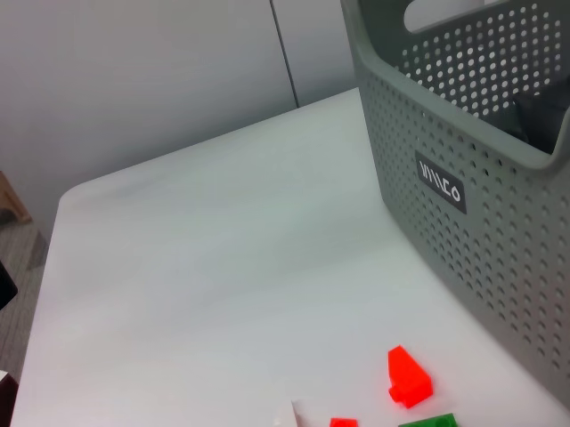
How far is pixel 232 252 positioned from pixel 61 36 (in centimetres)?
35.3

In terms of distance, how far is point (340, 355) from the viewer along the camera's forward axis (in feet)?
1.186

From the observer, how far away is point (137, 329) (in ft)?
1.431

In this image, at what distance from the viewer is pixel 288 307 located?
0.411 meters

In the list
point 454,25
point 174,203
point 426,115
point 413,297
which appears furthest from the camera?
point 174,203

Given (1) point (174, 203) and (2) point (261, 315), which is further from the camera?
(1) point (174, 203)

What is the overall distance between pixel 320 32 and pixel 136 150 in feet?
0.945

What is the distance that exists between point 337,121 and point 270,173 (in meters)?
0.120

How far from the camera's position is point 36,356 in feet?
1.456

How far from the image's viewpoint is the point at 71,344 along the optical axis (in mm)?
443

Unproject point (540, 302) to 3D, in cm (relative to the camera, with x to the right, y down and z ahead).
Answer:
(12.0, 4.2, 26.3)

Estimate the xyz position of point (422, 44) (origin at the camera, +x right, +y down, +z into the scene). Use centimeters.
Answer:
(11.0, -14.5, 45.4)

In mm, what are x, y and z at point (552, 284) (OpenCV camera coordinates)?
(118, 30, 246)

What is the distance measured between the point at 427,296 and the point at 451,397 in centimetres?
8.3

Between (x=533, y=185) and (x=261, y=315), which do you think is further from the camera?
(x=261, y=315)

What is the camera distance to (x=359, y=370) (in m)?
0.348

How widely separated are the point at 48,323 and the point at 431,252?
0.332 meters

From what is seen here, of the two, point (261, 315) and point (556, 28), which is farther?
point (556, 28)

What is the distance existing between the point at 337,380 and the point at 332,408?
0.020m

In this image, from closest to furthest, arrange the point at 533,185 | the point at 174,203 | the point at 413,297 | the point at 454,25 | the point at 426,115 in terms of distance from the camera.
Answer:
the point at 533,185 < the point at 426,115 < the point at 413,297 < the point at 454,25 < the point at 174,203

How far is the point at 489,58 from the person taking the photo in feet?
1.576

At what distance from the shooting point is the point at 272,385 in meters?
0.356

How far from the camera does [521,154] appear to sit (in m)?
0.219
